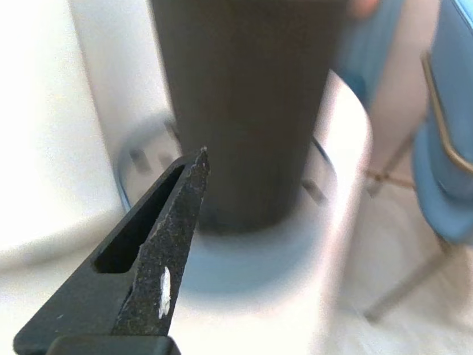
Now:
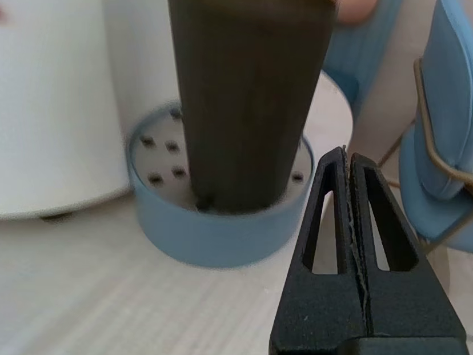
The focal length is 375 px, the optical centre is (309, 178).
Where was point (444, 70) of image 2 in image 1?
[457, 62]
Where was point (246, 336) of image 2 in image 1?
out of view
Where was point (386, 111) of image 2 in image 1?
[395, 108]
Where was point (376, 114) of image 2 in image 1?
[385, 112]
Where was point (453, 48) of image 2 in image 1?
[465, 37]
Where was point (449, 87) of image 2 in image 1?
[463, 79]
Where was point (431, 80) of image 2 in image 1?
[442, 73]
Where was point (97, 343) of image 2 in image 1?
out of view
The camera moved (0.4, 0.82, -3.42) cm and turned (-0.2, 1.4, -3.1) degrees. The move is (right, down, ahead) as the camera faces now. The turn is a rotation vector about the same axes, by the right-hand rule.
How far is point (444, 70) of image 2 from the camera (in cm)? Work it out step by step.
Same point in image 1: (457, 62)
Lens distortion: small
With the camera's turn undone = (457, 62) rotated by (0.2, -1.4, 3.1) degrees = (453, 70)
Parallax in x = 453 - 444 = 9 px, too small to triangulate
Estimated depth ≈ 74.7 cm
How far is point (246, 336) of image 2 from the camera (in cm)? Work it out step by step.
Same point in image 1: out of view, so can't triangulate
Estimated depth ≈ 23.6 cm
